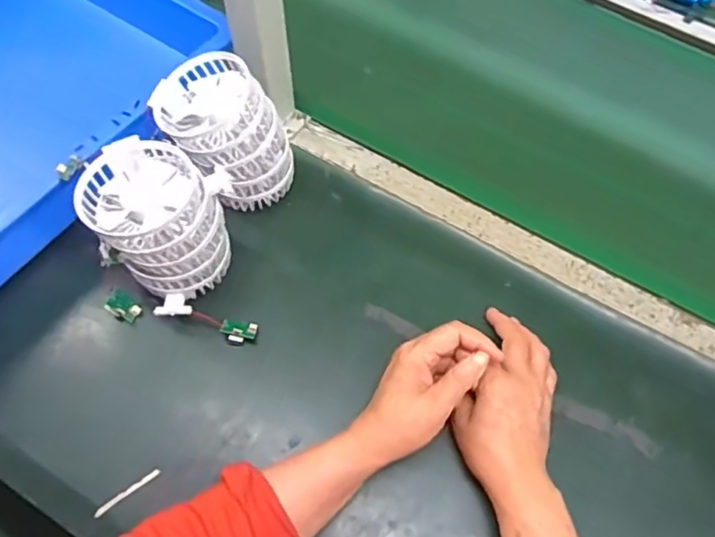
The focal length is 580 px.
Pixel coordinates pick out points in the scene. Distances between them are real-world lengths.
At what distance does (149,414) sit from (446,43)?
548mm

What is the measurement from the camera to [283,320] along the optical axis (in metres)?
0.552

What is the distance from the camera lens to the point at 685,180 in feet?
2.459

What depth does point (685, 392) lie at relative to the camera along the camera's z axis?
0.499 metres

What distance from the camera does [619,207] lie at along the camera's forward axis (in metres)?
0.761

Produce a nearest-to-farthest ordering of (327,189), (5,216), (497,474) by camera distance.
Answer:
(497,474) < (5,216) < (327,189)

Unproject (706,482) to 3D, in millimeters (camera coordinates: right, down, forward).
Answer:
(289, 177, 470)

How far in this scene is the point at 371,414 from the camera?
1.457ft

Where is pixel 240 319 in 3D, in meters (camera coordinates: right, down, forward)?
(-0.108, 0.047, 0.544)

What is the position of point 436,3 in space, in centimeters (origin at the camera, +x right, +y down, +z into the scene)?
(10.1, -33.9, 73.2)

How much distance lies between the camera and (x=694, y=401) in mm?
495

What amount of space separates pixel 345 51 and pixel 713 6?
507 mm

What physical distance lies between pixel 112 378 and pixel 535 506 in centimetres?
36.4

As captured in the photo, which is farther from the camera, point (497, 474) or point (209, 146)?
point (209, 146)

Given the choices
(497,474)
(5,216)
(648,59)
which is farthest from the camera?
(648,59)

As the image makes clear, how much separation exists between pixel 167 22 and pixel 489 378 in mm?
648

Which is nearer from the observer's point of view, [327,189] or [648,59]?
[327,189]

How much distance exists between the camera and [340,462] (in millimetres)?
435

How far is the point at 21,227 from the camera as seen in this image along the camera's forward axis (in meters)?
0.519

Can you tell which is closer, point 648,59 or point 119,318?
point 119,318

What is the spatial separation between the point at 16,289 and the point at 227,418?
23.9 centimetres

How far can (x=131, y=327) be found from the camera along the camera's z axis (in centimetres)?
53.8

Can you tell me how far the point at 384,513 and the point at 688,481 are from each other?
0.253 meters
